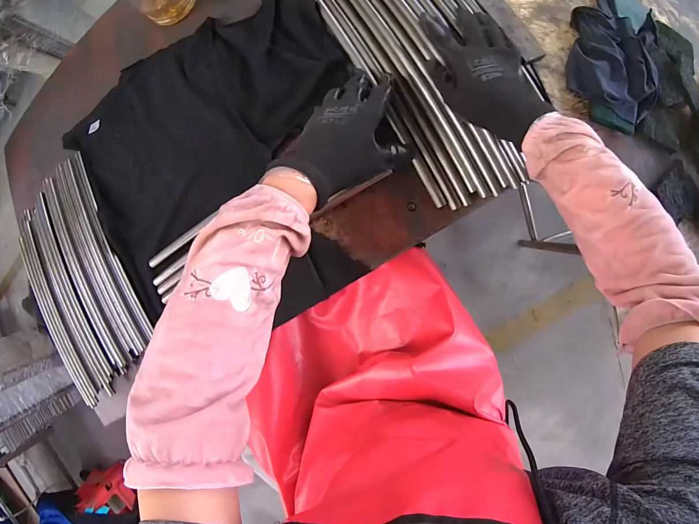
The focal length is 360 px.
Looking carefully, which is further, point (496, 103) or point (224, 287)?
point (496, 103)

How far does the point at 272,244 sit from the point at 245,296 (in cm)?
4.5

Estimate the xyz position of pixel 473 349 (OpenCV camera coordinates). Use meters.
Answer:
(0.167, 0.119, 0.451)

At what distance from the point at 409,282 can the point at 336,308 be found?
4.90 inches

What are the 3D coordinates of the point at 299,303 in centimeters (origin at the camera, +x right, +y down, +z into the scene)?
(-6.2, 5.1, 43.5)

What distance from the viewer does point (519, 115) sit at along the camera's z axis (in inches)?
11.76

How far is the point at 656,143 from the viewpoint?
339 mm

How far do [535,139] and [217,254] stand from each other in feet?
0.943

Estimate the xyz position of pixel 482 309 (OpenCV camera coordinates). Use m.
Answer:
(0.434, 0.156, 1.100)

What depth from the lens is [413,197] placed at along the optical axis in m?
0.408

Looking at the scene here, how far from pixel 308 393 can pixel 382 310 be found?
0.173 m

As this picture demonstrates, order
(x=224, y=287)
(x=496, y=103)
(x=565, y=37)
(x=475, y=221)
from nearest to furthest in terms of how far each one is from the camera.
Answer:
(x=224, y=287), (x=496, y=103), (x=565, y=37), (x=475, y=221)

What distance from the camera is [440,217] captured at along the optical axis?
40.6cm

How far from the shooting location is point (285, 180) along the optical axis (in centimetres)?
29.1

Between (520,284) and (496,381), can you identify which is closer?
(496,381)

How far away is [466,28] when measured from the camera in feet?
1.062

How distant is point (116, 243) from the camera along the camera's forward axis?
46.5cm

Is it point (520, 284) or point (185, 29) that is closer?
point (185, 29)

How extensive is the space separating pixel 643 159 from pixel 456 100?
0.985 ft

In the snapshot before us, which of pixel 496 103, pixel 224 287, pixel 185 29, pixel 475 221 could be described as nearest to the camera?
pixel 224 287

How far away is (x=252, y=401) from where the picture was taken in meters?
0.487

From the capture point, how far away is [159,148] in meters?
0.442

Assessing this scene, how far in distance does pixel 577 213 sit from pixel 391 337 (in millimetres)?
313
